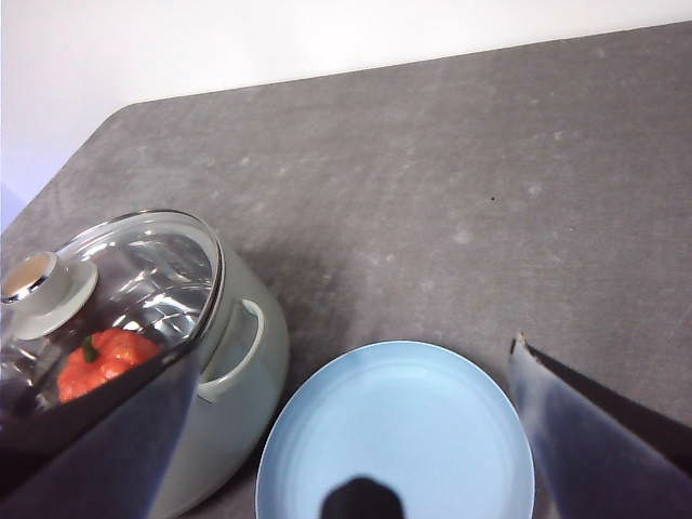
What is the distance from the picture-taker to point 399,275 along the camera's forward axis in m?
0.483

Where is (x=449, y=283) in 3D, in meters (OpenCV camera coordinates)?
(0.089, 0.024, 0.456)

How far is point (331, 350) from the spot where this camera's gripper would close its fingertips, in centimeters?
32.6

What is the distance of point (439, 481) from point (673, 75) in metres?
0.492

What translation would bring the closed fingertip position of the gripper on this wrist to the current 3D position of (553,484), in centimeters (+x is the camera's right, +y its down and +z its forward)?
(4.4, 2.5, -2.5)

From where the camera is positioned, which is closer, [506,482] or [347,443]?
[506,482]

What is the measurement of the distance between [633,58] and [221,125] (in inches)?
23.41

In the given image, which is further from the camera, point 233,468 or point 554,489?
point 233,468

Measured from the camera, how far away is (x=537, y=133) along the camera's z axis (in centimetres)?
54.3

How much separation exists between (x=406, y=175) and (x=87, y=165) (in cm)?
62.3

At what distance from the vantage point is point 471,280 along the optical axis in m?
0.451

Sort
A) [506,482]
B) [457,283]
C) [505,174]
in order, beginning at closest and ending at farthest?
[506,482], [457,283], [505,174]

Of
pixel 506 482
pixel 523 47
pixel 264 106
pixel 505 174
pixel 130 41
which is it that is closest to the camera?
pixel 506 482

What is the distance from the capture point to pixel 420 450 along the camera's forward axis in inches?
14.48

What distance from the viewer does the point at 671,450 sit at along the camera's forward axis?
79mm

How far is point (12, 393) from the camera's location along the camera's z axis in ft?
1.345

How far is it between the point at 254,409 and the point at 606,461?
31.8 centimetres

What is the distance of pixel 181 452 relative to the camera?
1.090 feet

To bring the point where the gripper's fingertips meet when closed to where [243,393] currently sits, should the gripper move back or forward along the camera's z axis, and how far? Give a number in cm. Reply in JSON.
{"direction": "forward", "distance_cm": 22.3}

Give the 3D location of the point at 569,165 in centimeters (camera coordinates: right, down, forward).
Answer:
(21.8, -9.4, 49.7)

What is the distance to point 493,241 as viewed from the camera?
0.470 metres

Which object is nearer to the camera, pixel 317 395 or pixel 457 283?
pixel 317 395

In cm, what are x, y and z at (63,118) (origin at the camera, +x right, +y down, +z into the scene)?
(-63.8, -30.6, 107.2)

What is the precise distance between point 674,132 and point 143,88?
0.889m

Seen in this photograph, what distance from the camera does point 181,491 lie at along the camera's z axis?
351 mm

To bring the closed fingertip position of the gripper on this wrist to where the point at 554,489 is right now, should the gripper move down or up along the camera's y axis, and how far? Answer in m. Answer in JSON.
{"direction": "down", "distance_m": 0.025}

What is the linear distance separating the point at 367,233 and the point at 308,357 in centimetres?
15.5
